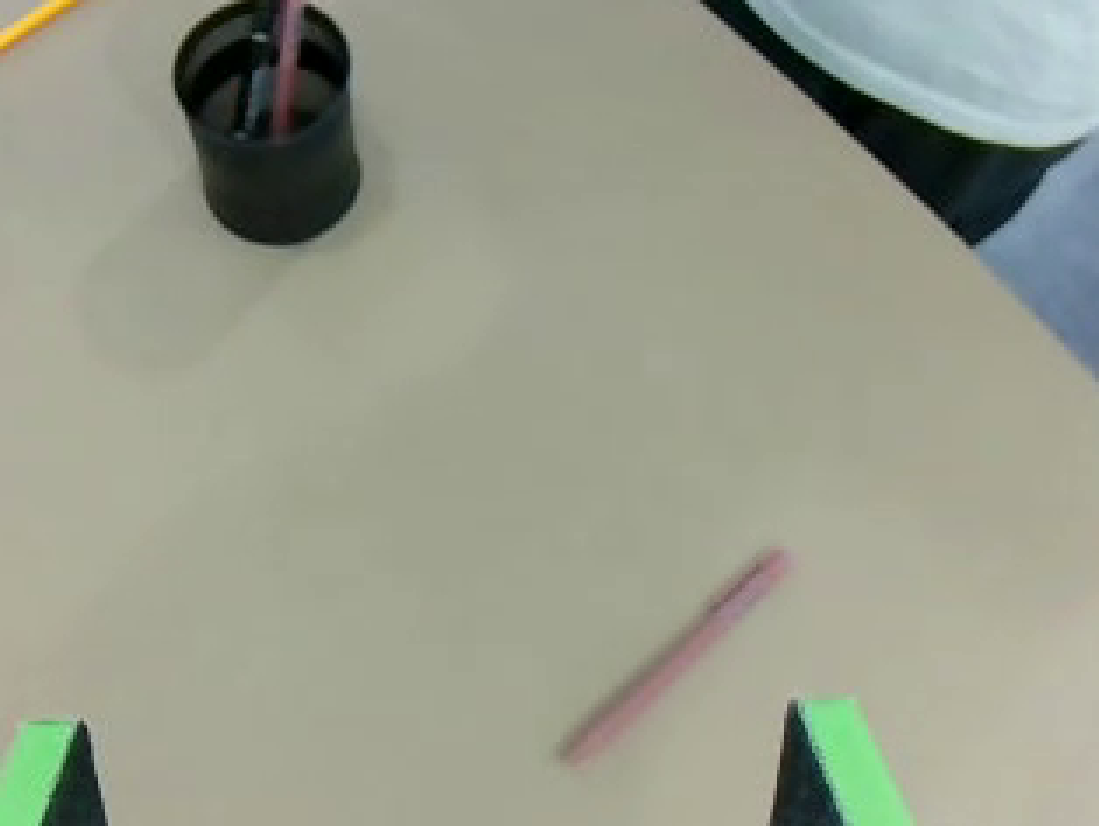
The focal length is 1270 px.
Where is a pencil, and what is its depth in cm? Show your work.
Pixel: (764, 575)
Opposite edges: (570, 761), (786, 551)
Apparent size = sqrt((786 - 570)^2 + (761 - 551)^2) = 301 px
True size ≈ 14.0 cm
Distance from the camera = focal length * true size / apparent size = 1270 * 14.0 / 301 = 59.1 cm
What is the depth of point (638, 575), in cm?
57.7
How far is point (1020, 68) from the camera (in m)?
0.753
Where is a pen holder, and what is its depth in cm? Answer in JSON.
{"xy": [274, 190], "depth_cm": 59.5}
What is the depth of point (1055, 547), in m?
0.578
